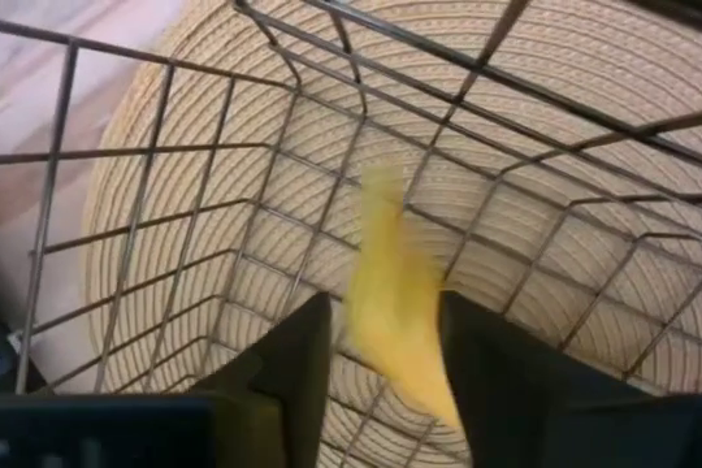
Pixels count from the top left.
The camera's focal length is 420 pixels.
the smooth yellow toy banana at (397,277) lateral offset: right by 1.0 cm
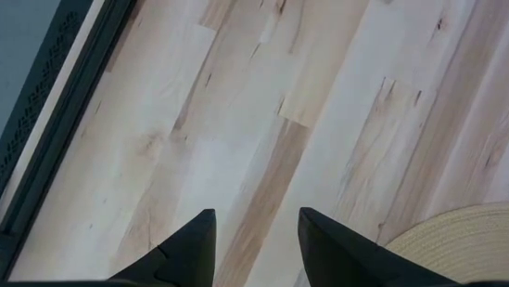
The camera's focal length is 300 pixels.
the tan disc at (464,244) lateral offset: right by 21.4 cm
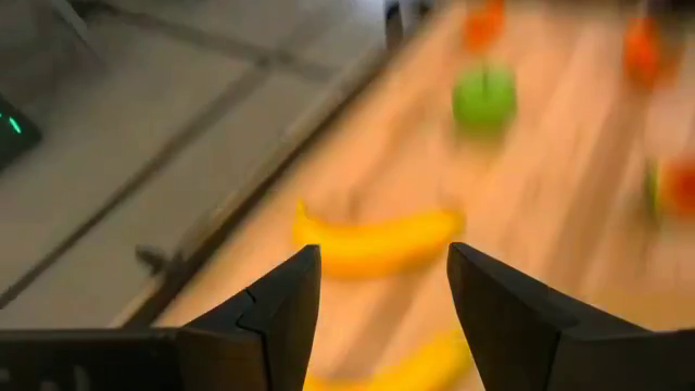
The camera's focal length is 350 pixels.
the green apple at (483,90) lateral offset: right by 14.8 cm
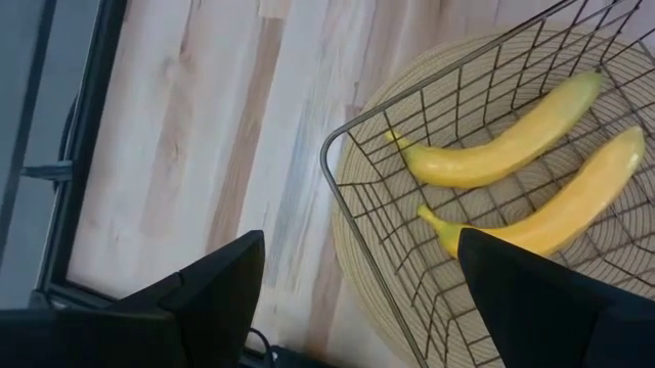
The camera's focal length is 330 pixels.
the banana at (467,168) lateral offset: right by 11.1 cm
